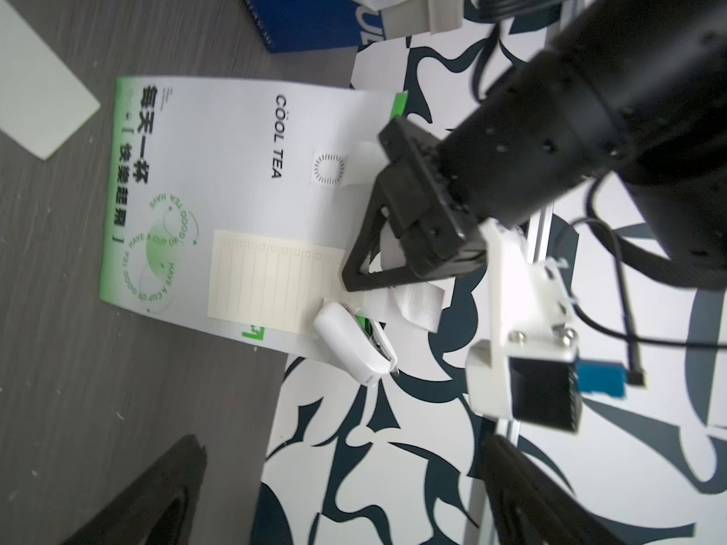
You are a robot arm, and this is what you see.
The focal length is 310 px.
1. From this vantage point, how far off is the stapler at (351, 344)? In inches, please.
7.8 in.
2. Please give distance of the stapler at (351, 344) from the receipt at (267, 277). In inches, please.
3.5 in.
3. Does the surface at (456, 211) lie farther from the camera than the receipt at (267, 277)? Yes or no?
No.
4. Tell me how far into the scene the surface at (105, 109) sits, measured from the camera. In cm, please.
27.3 cm.
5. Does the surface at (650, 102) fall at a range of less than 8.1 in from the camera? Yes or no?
Yes.
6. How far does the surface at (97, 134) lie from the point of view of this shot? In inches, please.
10.7 in.
